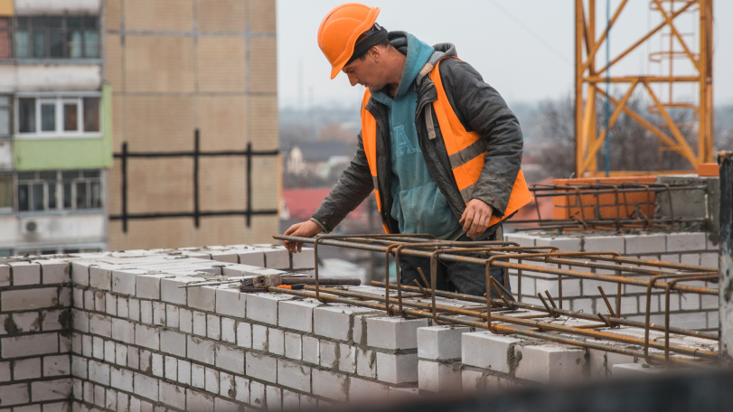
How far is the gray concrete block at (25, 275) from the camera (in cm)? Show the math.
Edges: (12, 274), (40, 274)
Real size ≈ 19.3 cm
Size in the image = 40 − 12 = 28 px
Focal length ≈ 910 px
Depth = focal length × real size / size in the image = 910 × 19.3 / 28 = 627.2 cm
